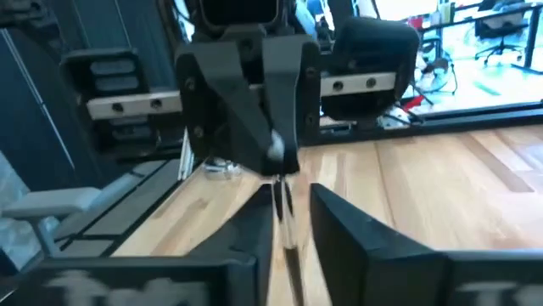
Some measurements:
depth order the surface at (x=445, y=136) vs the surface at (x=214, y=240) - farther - the surface at (x=445, y=136)
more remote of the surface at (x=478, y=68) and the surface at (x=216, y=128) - the surface at (x=478, y=68)
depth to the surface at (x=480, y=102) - 57.8 centimeters
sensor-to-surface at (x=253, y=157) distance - 9.7 centimeters
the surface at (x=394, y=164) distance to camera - 45.0 centimeters
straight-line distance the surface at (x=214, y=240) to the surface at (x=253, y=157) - 3.9 centimeters
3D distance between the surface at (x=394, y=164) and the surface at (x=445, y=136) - 13.9 centimeters
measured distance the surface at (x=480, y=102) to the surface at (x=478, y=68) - 389.5 centimeters
